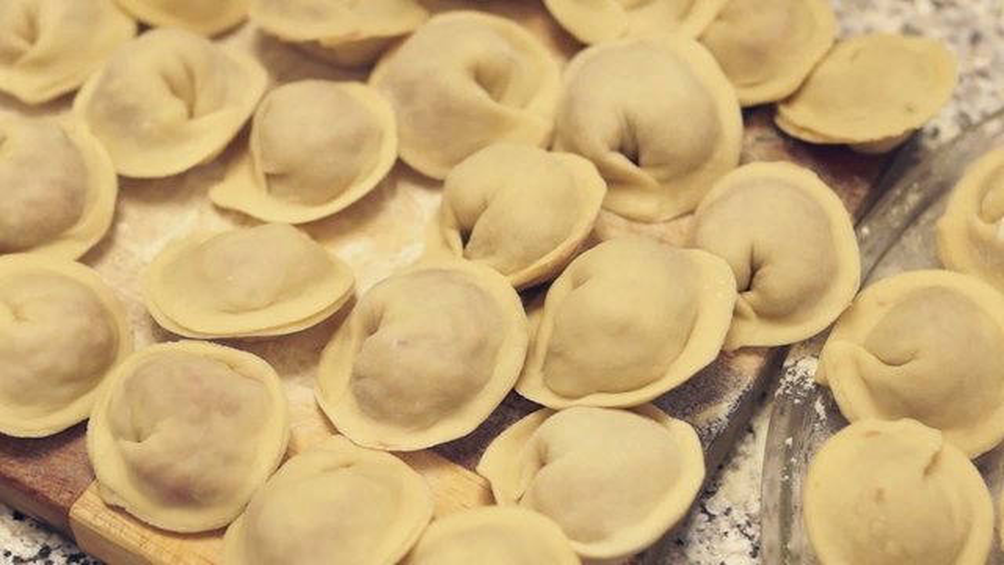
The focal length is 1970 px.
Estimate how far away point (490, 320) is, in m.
0.36
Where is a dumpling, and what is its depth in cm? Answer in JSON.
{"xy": [628, 325], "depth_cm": 35.4}
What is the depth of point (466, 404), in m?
0.36
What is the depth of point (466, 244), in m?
0.38
